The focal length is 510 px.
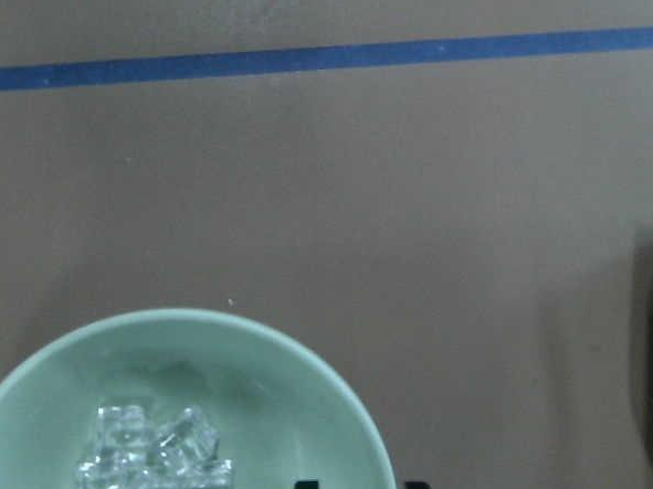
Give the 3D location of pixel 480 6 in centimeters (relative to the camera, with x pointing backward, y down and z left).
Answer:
(-23.1, -10.9, -7.0)

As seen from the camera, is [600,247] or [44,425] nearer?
[44,425]

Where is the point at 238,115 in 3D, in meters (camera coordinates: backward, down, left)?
(-0.218, -0.055, 0.038)

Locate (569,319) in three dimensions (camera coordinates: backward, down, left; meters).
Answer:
(-0.229, 0.033, -0.108)

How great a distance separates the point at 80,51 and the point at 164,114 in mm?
44

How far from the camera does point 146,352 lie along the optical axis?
7.86 inches

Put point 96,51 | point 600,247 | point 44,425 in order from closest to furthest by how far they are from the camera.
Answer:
point 44,425 < point 96,51 < point 600,247

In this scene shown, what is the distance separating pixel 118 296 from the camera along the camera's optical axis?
0.686ft

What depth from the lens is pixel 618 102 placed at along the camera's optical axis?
9.31 inches

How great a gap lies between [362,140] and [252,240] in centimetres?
6.5

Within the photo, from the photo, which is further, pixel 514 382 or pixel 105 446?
pixel 514 382

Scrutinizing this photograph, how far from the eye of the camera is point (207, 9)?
218 mm

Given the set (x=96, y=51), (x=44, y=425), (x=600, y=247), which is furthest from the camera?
(x=600, y=247)

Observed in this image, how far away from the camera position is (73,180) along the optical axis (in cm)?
20.9

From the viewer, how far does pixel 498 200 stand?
22.8 centimetres

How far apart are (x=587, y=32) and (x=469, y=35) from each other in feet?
0.187

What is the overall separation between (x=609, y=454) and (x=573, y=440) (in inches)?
0.69

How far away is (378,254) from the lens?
22.2 centimetres

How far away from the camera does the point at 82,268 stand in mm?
208

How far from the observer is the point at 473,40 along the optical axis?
230mm

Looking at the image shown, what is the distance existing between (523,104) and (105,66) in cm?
18.3

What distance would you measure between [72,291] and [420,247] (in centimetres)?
14.7
